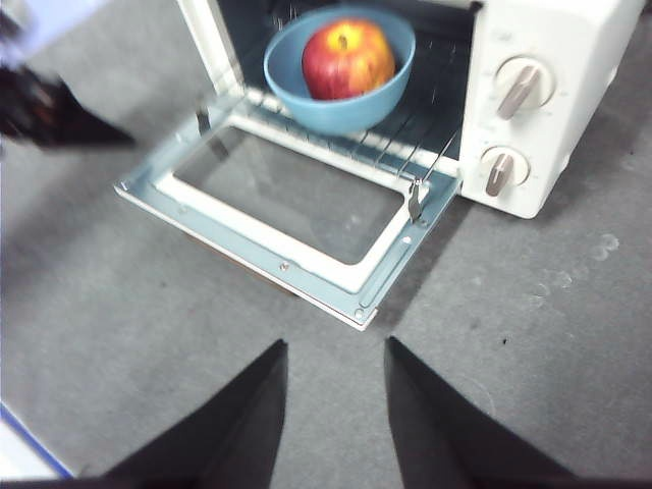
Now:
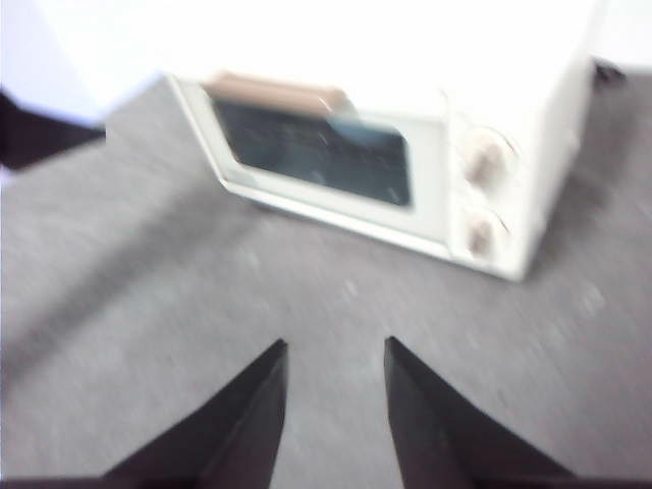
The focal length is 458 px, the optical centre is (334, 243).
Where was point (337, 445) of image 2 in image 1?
[334, 377]
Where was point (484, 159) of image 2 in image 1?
[520, 86]
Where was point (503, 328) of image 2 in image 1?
[511, 270]
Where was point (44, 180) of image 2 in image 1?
hidden
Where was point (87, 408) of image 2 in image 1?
[77, 327]
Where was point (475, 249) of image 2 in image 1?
[491, 190]
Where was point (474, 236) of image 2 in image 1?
[491, 176]
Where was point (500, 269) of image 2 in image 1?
[515, 212]
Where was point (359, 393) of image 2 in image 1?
[357, 328]
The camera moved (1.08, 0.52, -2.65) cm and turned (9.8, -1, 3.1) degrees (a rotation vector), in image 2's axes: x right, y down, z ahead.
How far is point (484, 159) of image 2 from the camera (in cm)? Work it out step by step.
Same point in image 1: (520, 86)
Lens distortion: small
Without the rotation = (520, 86) rotated by (-9.8, 1, -3.1) degrees = (515, 159)
Shift in x = 515 − 484 = 31 px
Pixels from centre = 515 − 334 = 181 px
Depth = (focal length × move right − pixels from centre × move ahead) ÷ shift = (458 × 1.08 − 181 × (-2.65)) ÷ 31 = (494.64 − (-479.65)) ÷ 31 = 974.29 ÷ 31 = 31.4 cm
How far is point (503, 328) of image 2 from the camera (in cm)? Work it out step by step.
Same point in image 1: (511, 270)
Lens distortion: small
Without the rotation = (511, 270) rotated by (-9.8, 1, -3.1) degrees = (528, 340)
Shift in x = 528 − 503 = 25 px
Pixels from centre = 528 − 334 = 194 px
Depth = (focal length × move right − pixels from centre × move ahead) ÷ shift = (458 × 1.08 − 194 × (-2.65)) ÷ 25 = (494.64 − (-514.1)) ÷ 25 = 1008.74 ÷ 25 = 40.3 cm
